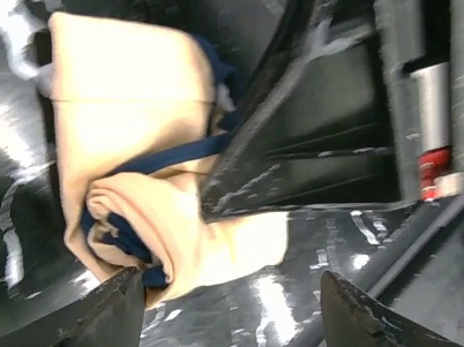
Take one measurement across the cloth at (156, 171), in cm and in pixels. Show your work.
Real span: about 10.0 cm
Edges: (103, 19), (196, 287)
Span in pixels = sqrt((196 - 103)^2 + (287 - 19)^2) = 284 px
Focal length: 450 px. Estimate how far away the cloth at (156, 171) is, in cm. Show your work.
Depth = focal length * real span / span in pixels = 450 * 10.0 / 284 = 15.8 cm
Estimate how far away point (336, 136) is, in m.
0.151
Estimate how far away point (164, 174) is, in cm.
16.5
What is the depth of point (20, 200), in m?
0.155
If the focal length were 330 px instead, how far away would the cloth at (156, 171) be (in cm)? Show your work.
Depth = focal length * real span / span in pixels = 330 * 10.0 / 284 = 11.6 cm
